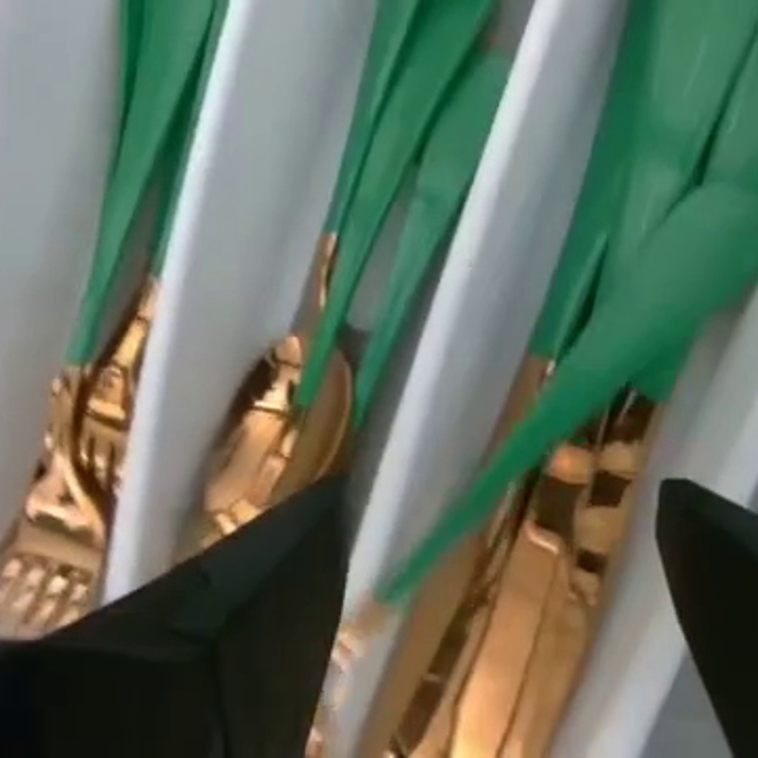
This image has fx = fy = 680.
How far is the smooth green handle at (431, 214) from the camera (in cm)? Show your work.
Real span ≈ 8.9 cm
Endpoints: (363, 422), (485, 54)
Apparent span = √((485 − 363)² + (422 − 54)²) = 388 px
Distance from the camera = focal length × real span ÷ apparent span = 680 × 8.9 ÷ 388 = 15.6 cm
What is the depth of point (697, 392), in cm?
14.6
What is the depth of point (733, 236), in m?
0.14
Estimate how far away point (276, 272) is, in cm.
16.7
